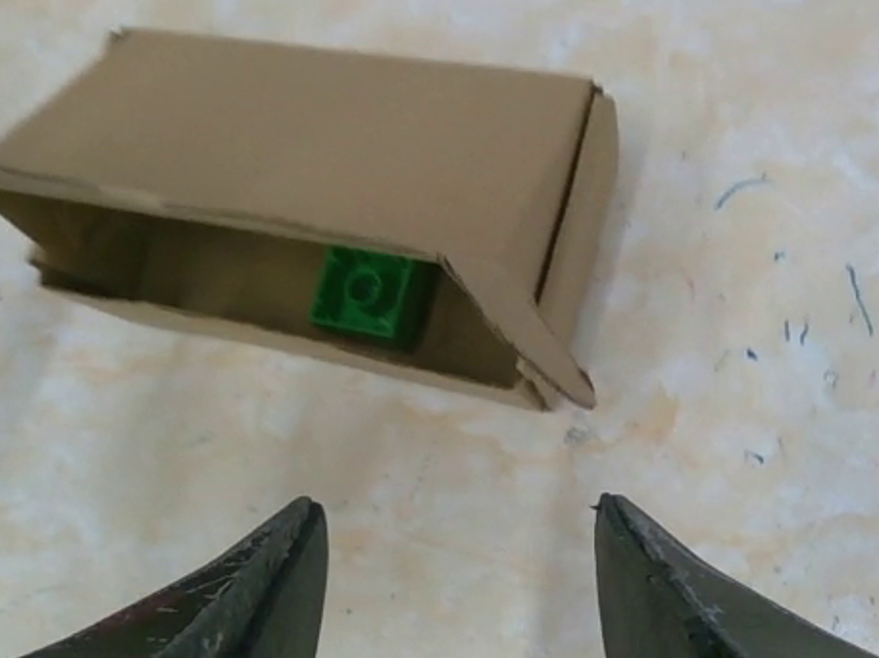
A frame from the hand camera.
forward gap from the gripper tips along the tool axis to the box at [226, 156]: 12.4 cm
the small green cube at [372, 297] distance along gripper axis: 12.2 cm
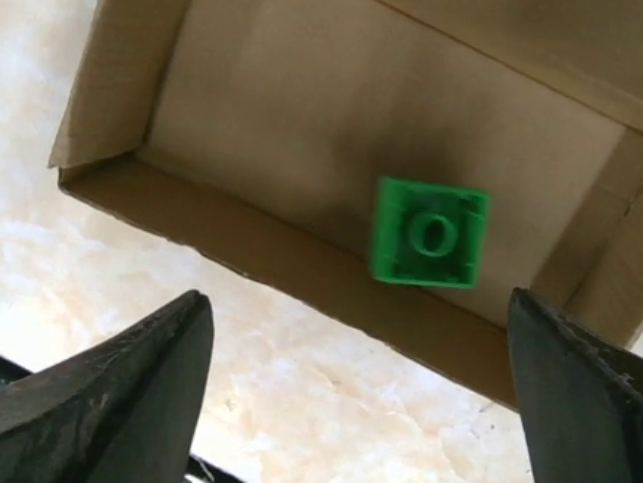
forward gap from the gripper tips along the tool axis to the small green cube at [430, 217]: 4.8 cm
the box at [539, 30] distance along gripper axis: 5.4 cm
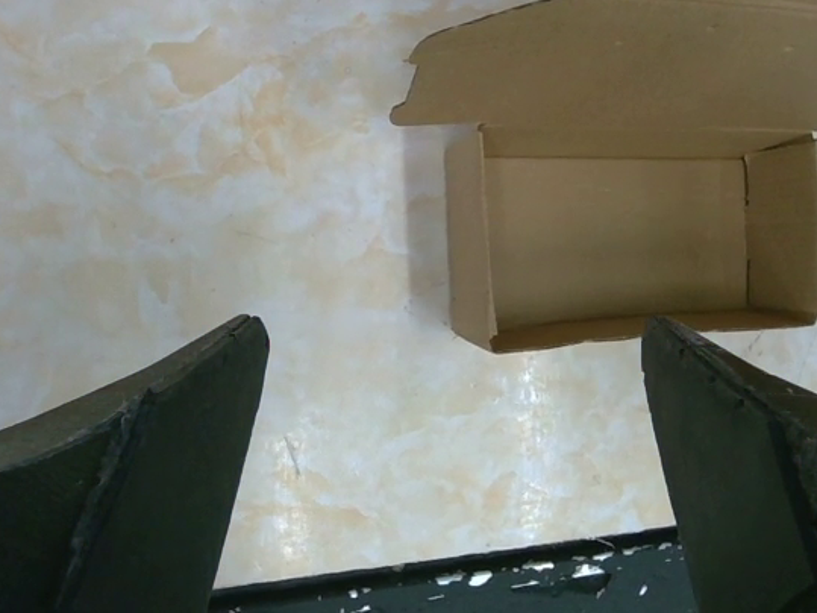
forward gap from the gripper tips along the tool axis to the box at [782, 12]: 12.1 cm
